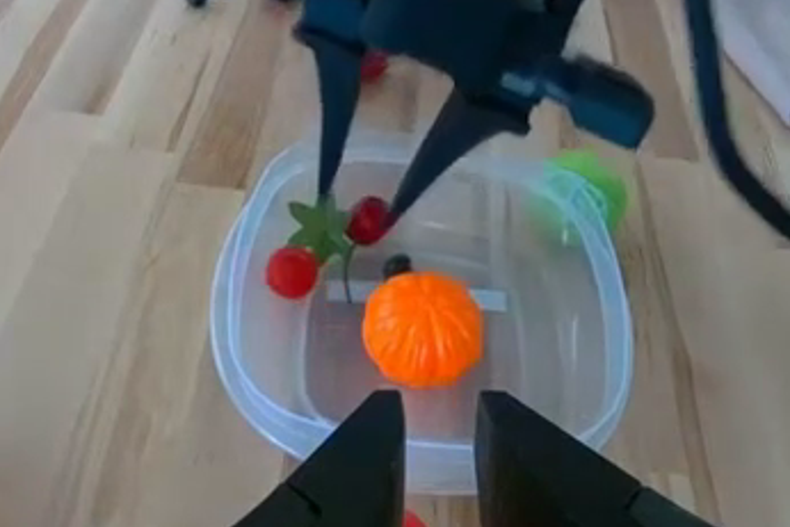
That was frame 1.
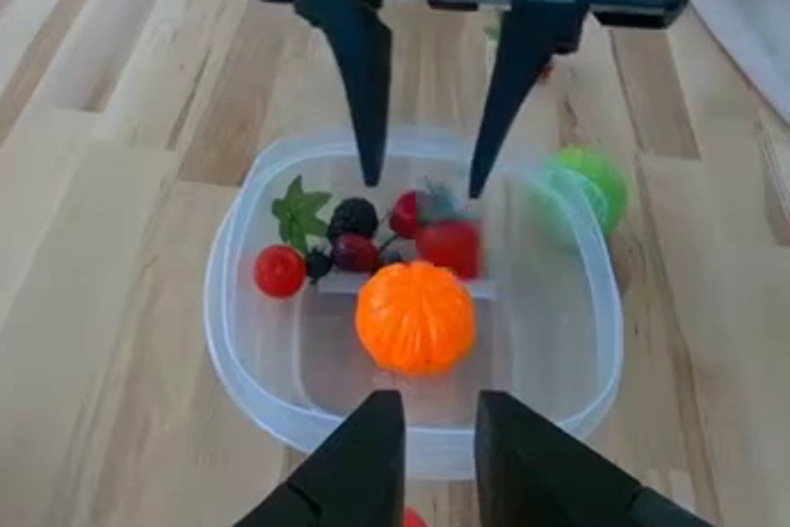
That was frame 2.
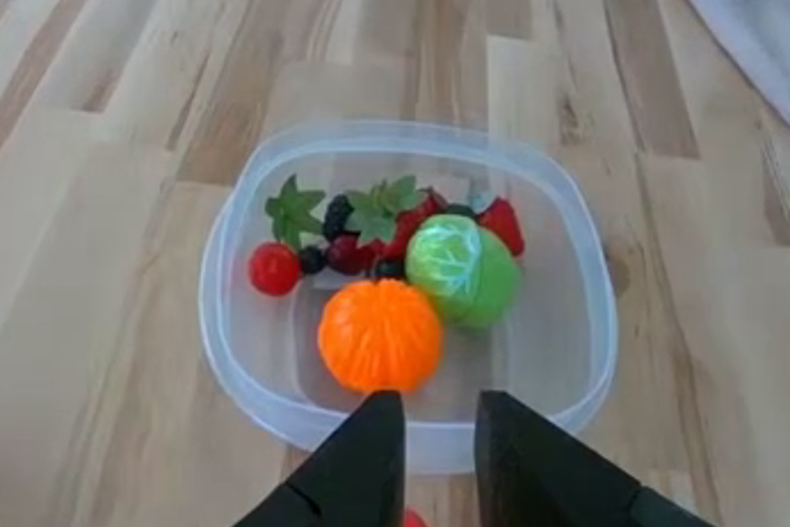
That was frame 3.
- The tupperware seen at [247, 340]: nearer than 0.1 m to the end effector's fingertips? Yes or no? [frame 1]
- No.
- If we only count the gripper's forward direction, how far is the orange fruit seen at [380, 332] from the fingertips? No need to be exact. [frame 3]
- About 0.19 m.
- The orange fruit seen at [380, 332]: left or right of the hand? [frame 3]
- Left.
